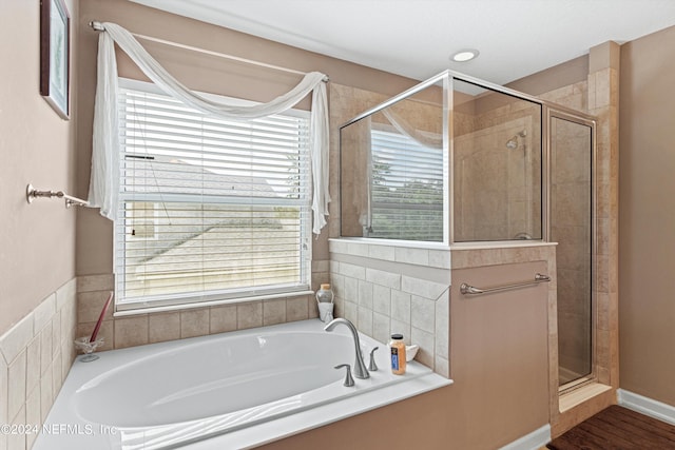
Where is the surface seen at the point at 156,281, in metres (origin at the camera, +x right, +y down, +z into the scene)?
(-1.11, 0.35, 2.13)

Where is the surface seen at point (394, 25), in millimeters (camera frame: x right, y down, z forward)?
(371, -1288, 2254)

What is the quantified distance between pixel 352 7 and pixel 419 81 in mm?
1237

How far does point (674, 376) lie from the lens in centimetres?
221

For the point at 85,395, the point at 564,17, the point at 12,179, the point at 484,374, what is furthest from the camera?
the point at 564,17

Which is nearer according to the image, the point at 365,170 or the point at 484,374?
the point at 484,374

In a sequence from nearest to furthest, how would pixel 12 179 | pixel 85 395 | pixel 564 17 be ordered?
pixel 12 179
pixel 85 395
pixel 564 17

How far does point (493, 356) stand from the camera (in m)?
1.86

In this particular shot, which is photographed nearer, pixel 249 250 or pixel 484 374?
pixel 484 374

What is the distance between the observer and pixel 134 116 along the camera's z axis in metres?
2.06

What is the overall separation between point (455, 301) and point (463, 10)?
1703 millimetres

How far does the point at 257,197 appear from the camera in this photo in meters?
2.41

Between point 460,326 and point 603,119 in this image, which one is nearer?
point 460,326

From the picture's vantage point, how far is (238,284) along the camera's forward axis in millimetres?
2375

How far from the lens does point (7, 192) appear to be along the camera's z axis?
3.18 feet

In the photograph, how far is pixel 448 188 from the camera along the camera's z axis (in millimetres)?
1792

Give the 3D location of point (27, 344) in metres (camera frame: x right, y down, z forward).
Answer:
(-0.97, 0.37, 1.09)

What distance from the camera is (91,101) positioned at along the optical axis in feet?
6.29

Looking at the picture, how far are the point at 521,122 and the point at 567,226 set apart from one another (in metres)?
0.80

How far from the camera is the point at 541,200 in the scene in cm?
218

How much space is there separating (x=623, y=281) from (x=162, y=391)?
3.06m

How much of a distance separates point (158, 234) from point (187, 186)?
34 centimetres

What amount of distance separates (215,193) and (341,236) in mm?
953
